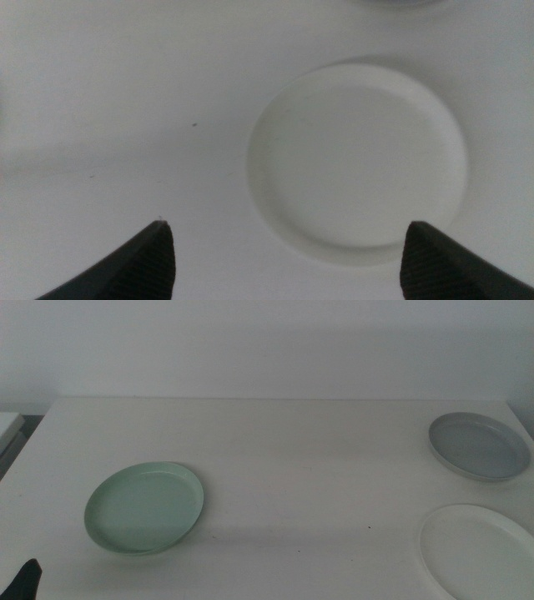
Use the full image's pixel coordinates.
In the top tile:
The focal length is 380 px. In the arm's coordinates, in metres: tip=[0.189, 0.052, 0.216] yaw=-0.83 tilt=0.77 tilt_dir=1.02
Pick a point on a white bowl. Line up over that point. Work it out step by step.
White bowl: pixel (357, 162)
Where the gripper would land: (341, 283)
Offset right in the image: about 0.022 m
Offset up in the image: about 0.102 m
Image right, in the arm's axes = (cos(yaw), sin(yaw)) = (cos(-0.83), sin(-0.83)) = (0.675, -0.738)
Image up, in the arm's axes = (-sin(yaw), cos(yaw)) = (0.738, 0.675)
Move = offset right * image right + offset up * image up = 0.022 * (0.675, -0.738) + 0.102 * (0.738, 0.675) = (0.090, 0.053) m
New position = tip + move = (0.189, 0.052) + (0.090, 0.053) = (0.279, 0.105) m
Length of the move = sqrt(0.090^2 + 0.053^2) = 0.104 m
Already lined up (within 0.02 m)? 0.104 >= 0.02, so no
